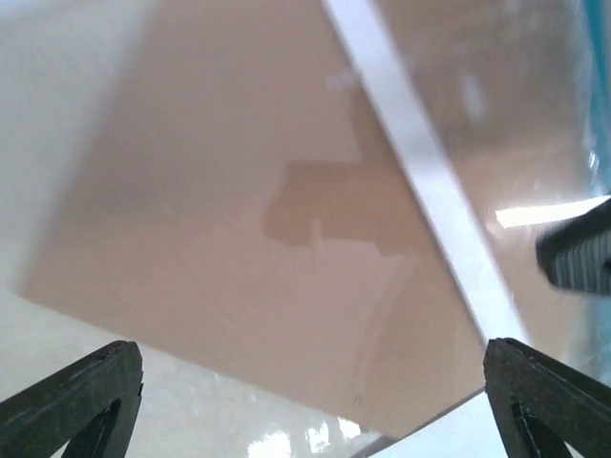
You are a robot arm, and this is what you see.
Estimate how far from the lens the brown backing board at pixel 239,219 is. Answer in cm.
20.2 cm.
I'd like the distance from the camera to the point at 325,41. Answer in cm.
20.9 cm.
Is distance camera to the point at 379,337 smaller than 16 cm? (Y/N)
N.
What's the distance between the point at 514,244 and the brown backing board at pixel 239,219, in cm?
16.5 cm.
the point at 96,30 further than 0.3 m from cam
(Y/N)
N.
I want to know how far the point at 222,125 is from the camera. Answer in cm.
20.1 cm.
